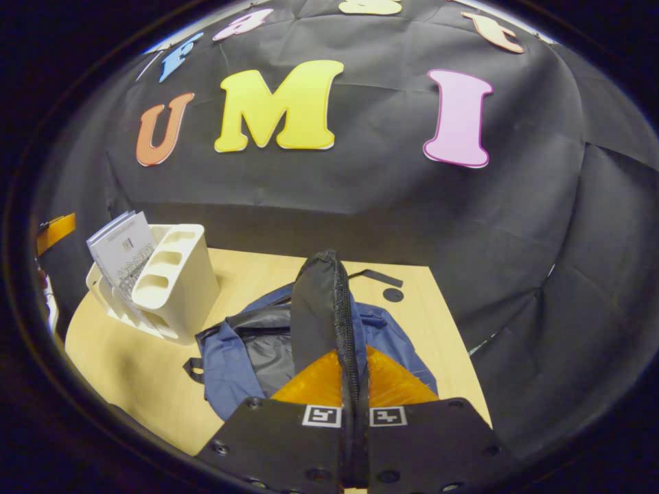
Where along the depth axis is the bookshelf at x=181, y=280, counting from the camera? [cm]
36.9 cm.
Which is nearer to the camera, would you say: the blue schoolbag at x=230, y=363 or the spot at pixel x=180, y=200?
The blue schoolbag at x=230, y=363.
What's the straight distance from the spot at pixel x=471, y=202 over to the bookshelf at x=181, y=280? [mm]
716 mm.
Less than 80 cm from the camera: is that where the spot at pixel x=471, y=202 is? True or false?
True.
